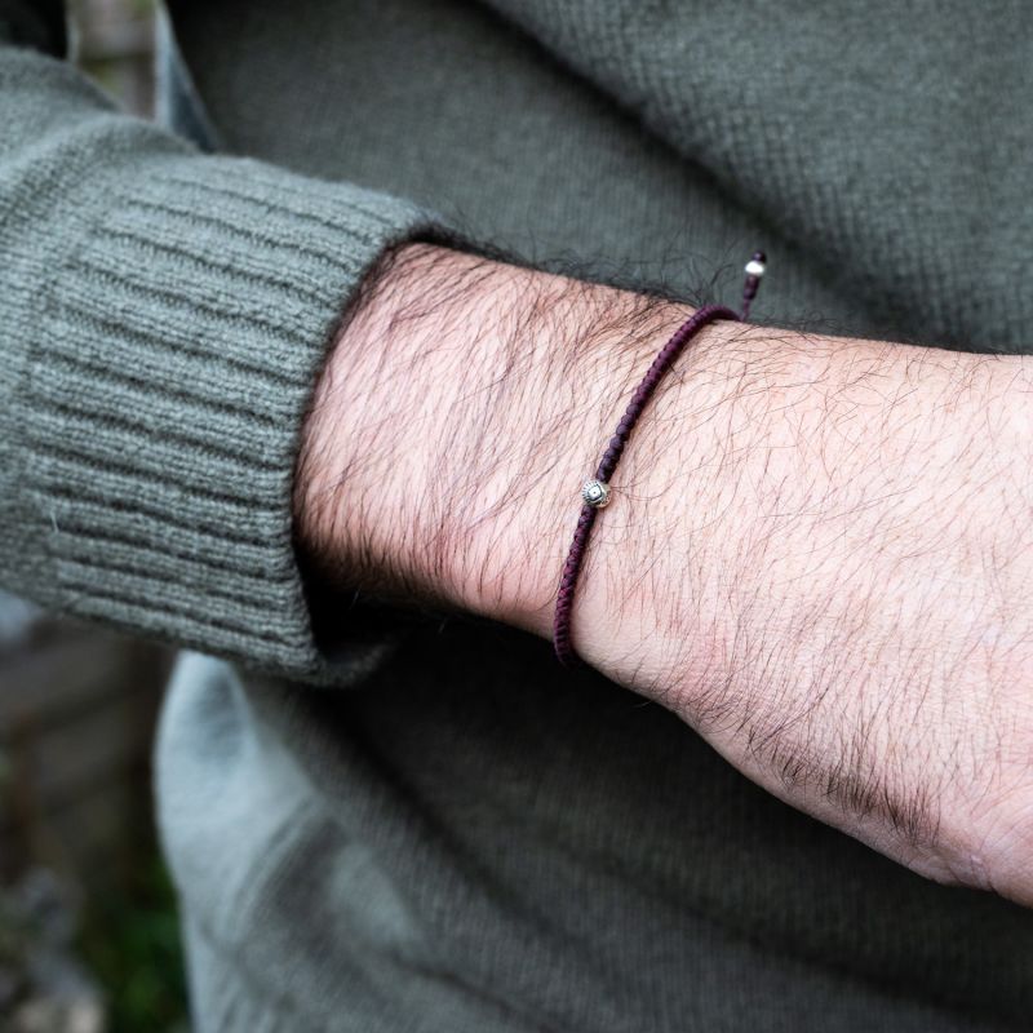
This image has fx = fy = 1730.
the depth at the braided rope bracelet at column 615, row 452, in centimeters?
The camera is 28.4 centimeters from the braided rope bracelet at column 615, row 452.
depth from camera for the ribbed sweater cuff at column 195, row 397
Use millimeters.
It's 303 millimeters away.
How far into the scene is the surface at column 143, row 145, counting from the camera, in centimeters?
Roughly 33.2 centimeters from the viewpoint.
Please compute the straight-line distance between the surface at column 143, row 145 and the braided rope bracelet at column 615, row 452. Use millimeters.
It comes to 117 millimeters.
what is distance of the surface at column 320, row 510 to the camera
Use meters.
Approximately 0.303 meters.
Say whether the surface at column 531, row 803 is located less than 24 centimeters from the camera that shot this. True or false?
false
